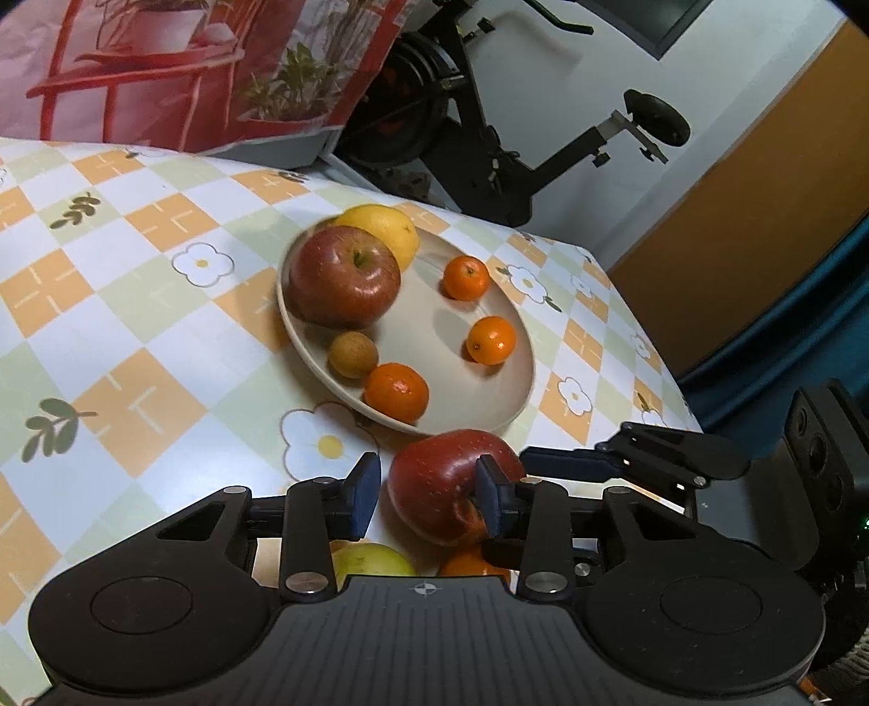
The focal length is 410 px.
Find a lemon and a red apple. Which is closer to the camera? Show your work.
Lemon: at (387, 224), depth ≈ 25.9 cm
Red apple: at (429, 484), depth ≈ 15.9 cm
Compare the depths: 15.9 < 25.9
Closer: red apple
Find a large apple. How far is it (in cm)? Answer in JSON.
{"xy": [342, 278], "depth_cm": 21.2}
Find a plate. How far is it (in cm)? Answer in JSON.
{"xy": [423, 329], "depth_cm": 29.6}
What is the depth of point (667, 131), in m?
0.776
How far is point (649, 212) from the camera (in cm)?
118.3
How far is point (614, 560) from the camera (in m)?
0.073
